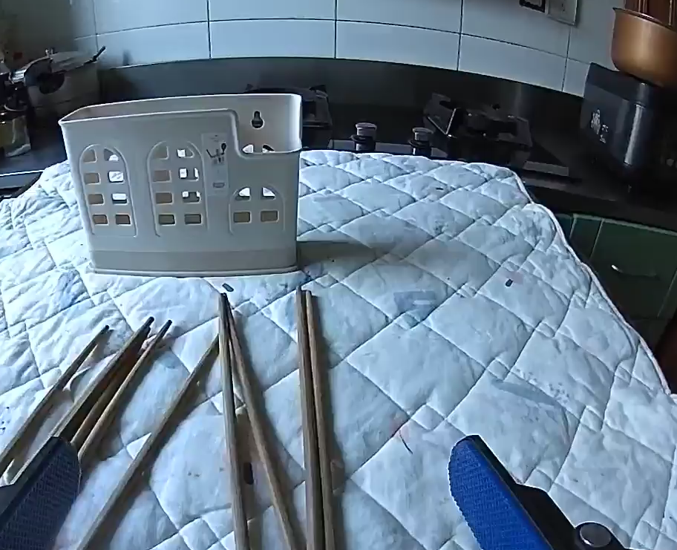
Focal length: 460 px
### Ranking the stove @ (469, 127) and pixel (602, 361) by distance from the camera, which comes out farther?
stove @ (469, 127)

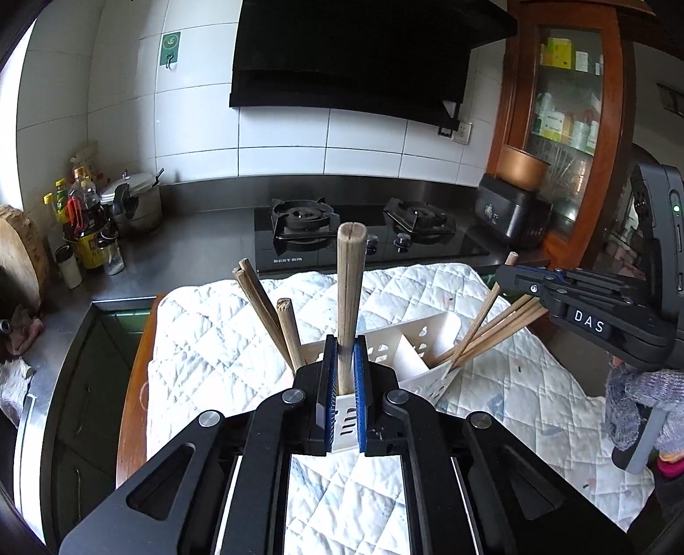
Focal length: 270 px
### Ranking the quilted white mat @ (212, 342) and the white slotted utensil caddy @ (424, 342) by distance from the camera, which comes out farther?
quilted white mat

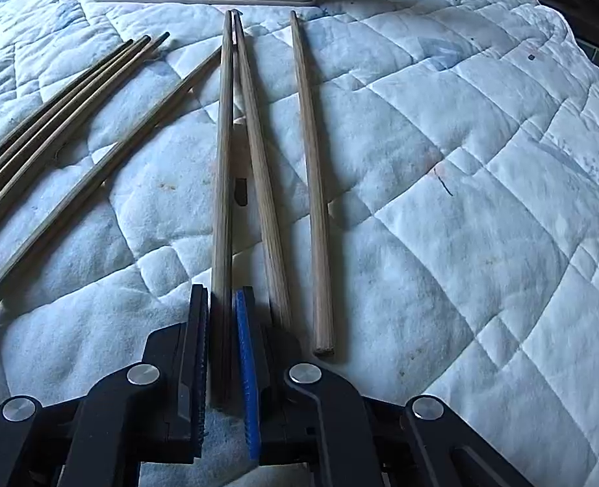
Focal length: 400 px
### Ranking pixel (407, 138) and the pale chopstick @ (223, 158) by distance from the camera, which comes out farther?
pixel (407, 138)

